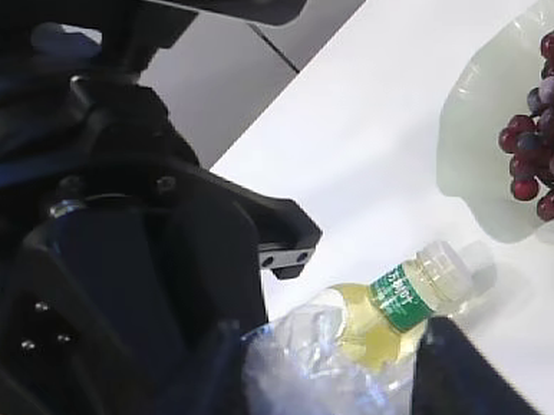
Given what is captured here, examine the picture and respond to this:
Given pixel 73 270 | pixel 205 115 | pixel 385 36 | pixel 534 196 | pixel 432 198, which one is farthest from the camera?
pixel 205 115

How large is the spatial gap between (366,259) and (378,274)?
0.02m

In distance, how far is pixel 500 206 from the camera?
466 mm

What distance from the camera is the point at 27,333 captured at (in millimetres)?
171

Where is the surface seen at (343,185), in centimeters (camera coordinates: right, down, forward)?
(6.2, -2.0, 65.5)

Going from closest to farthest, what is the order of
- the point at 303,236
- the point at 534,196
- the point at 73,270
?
the point at 73,270
the point at 303,236
the point at 534,196

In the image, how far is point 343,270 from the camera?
594 mm

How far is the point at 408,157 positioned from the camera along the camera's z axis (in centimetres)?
61.4

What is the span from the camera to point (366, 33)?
774 mm

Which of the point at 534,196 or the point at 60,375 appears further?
the point at 534,196

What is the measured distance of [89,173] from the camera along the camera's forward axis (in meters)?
0.17

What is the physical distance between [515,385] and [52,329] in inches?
13.29

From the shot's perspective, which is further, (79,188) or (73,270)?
(79,188)

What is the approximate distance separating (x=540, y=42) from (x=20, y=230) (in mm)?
453

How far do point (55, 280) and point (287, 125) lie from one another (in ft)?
2.08

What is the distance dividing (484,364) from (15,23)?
14.8 centimetres

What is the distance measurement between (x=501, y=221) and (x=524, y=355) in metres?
0.09

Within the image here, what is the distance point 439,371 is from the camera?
99 millimetres

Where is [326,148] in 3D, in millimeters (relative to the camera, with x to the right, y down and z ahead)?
(50, -59, 706)

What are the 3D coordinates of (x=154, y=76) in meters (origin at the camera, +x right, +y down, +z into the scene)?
(-0.200, -0.215, 1.173)

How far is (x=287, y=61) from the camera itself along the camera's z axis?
1.23 meters

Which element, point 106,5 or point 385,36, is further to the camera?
point 385,36

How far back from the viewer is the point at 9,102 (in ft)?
0.60
